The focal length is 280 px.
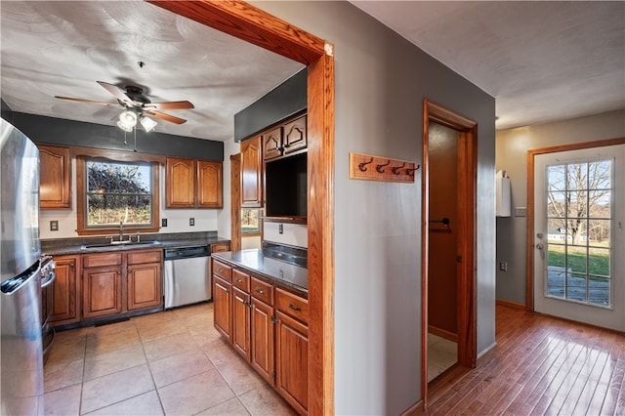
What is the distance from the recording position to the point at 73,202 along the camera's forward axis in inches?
149

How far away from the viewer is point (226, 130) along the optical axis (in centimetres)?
407

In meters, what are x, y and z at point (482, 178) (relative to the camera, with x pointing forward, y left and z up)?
(2.65, -1.61, 0.28)

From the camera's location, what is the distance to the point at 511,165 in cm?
407

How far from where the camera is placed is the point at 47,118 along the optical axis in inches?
136

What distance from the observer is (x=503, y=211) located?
3951 mm

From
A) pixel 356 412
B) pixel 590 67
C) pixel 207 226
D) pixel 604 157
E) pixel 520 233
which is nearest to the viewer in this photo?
pixel 356 412

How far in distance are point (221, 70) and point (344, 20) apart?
48.9 inches

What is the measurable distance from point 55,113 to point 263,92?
267cm

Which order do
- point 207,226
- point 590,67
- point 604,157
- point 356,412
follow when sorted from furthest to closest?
point 207,226, point 604,157, point 590,67, point 356,412

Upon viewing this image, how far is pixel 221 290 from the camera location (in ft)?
9.29

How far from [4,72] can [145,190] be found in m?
2.21

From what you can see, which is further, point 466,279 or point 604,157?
point 604,157

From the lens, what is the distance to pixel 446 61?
2.13 meters

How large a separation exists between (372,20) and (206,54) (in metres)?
1.21

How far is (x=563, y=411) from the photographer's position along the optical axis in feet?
6.48

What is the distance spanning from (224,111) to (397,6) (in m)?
2.29

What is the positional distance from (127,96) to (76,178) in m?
2.10

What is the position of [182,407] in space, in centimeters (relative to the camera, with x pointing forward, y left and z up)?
(205, 95, -146)

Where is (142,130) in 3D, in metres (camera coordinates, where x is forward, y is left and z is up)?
(4.01, 2.43, 1.11)

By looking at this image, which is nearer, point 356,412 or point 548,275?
point 356,412

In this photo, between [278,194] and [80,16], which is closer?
[80,16]

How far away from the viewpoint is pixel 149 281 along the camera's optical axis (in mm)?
3818
